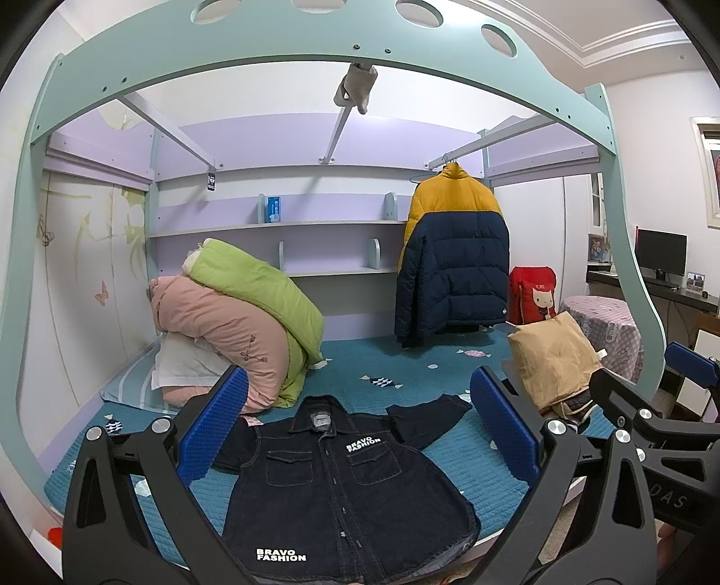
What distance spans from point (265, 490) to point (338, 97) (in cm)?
96.0

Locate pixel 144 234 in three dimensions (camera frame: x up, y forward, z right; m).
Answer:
(0.290, 1.101, -1.124)

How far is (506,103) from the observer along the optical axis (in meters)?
1.41

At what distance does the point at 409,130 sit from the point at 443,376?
126.9 cm

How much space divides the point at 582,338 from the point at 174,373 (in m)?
1.25

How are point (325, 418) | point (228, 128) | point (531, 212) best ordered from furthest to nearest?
point (531, 212) → point (228, 128) → point (325, 418)

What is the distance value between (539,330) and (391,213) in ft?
3.02

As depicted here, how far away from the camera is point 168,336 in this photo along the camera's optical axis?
83.2cm

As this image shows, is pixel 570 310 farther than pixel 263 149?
No

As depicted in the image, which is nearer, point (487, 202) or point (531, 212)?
point (487, 202)

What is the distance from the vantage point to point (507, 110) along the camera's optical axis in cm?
142.4

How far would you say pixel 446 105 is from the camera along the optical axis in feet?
4.41

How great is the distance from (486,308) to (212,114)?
5.680ft

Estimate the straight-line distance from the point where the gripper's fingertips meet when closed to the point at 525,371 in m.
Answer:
0.63

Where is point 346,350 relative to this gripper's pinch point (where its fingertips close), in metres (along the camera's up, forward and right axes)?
(-0.266, 1.236, -0.067)

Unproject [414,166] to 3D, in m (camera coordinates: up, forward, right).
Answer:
(0.673, 1.376, 0.295)

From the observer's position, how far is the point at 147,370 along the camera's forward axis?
2.734ft

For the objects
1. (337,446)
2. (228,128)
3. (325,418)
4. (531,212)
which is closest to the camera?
(337,446)

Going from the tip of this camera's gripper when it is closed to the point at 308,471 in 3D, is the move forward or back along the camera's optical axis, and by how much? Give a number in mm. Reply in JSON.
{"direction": "forward", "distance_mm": 452}

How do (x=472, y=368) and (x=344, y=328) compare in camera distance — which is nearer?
(x=472, y=368)

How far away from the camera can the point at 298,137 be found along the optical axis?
4.007ft

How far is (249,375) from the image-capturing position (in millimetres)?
814

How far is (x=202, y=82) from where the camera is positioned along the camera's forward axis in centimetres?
103.6

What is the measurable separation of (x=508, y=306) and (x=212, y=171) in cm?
197.5

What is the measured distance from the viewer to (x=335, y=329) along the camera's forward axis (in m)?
1.49

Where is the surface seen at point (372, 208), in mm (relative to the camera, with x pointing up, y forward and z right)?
(426, 1392, 65)

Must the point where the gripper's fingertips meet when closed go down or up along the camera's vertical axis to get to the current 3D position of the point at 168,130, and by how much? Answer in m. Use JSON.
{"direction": "up", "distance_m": 0.531}
